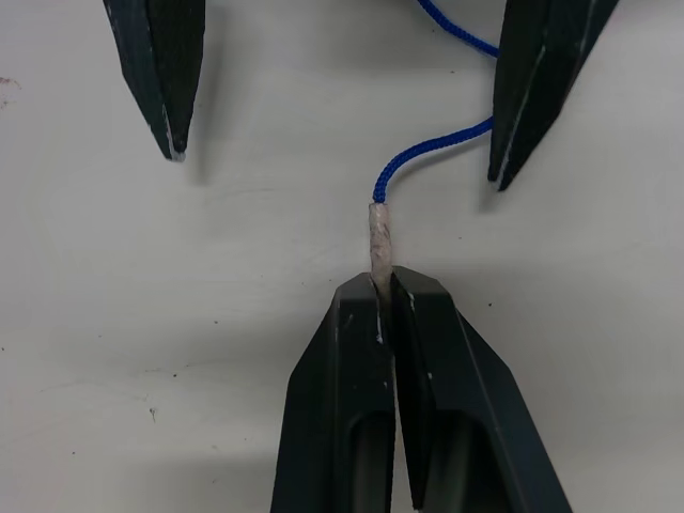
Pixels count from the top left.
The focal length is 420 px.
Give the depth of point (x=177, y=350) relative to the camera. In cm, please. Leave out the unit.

10.6

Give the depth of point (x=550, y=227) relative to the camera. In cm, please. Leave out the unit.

10.6

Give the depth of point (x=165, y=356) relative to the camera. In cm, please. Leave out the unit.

10.6

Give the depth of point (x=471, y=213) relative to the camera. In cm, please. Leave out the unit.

10.6

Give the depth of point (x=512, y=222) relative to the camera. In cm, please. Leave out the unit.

10.6

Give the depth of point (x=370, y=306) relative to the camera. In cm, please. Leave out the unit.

7.5

